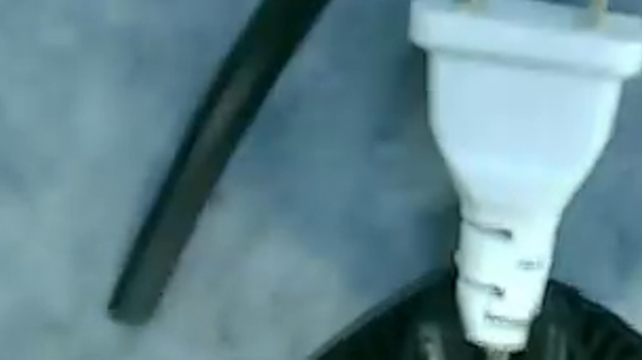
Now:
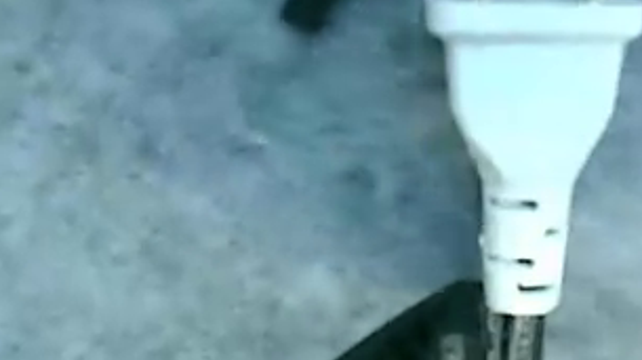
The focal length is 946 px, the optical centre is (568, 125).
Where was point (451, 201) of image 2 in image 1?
out of view
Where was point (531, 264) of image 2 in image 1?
moved
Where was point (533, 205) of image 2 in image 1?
moved
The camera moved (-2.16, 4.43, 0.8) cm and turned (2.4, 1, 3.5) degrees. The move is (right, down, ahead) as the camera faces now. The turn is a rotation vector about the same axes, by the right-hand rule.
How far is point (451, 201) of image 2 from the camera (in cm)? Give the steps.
In image 1: out of view, so can't triangulate
Estimated depth: about 12.1 cm
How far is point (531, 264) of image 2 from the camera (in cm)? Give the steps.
In image 1: it moved, so can't triangulate
Estimated depth: about 11.0 cm
